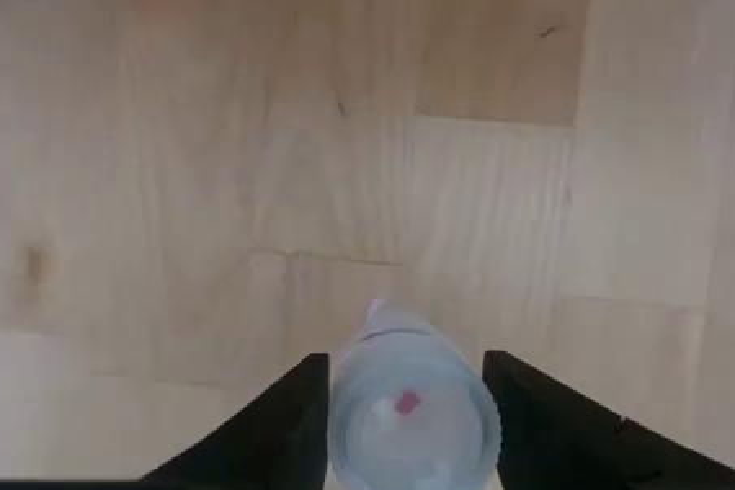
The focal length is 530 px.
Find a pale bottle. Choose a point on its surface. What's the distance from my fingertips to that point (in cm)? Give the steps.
Where the fingertips would meet: pixel (406, 371), depth ≈ 10.9 cm
Pale bottle: pixel (412, 430), depth ≈ 9.3 cm
Ahead = object depth − fingertip depth = 9.3 − 10.9 = -1.6 cm
Right of the fingertips ≈ 0.0 cm
Down from the fingertips ≈ 0.8 cm
Total distance = √(ahead² + right² + down²) = √((-1.6)² + 0.0² + 0.8²) = 1.8 cm
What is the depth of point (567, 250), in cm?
15.6
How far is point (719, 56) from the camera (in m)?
0.154
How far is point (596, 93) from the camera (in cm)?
15.5
